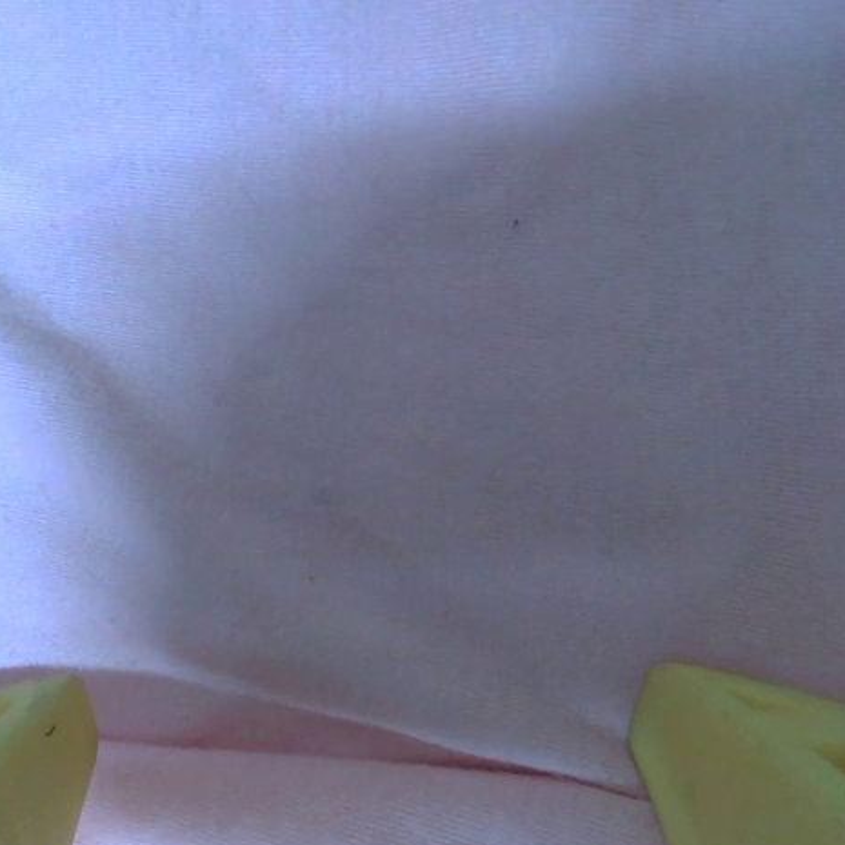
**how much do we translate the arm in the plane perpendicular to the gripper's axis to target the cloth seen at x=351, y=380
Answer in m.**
You'd go 0.00 metres to the left and 0.04 metres up.

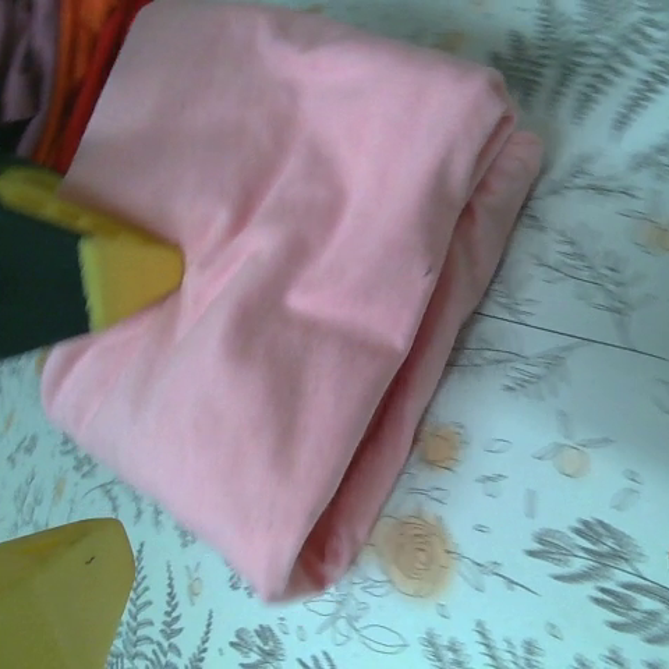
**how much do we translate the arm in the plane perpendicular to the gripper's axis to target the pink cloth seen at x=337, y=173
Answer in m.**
You'd go 0.02 metres to the left and 0.04 metres up.

